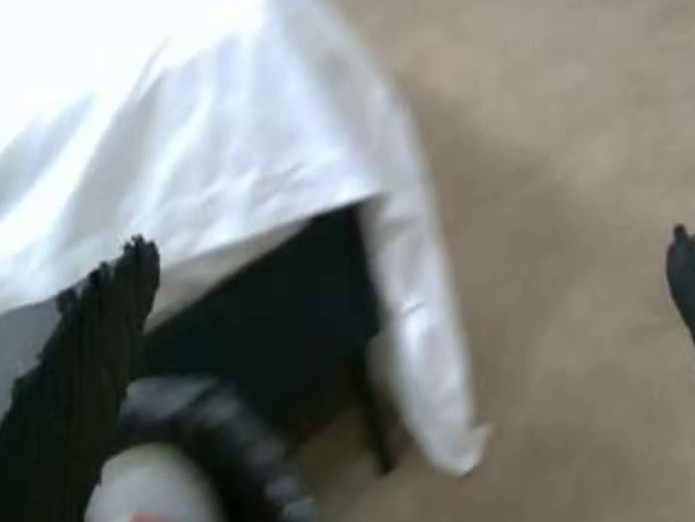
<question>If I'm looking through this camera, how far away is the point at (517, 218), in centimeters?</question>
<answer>114.8</answer>
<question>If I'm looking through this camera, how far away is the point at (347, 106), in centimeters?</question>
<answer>63.8</answer>
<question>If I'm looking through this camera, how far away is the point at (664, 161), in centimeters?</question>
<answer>114.0</answer>
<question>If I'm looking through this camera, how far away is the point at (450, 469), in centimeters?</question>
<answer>83.5</answer>
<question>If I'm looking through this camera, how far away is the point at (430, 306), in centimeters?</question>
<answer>75.8</answer>
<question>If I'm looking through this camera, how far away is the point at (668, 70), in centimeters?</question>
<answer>133.5</answer>
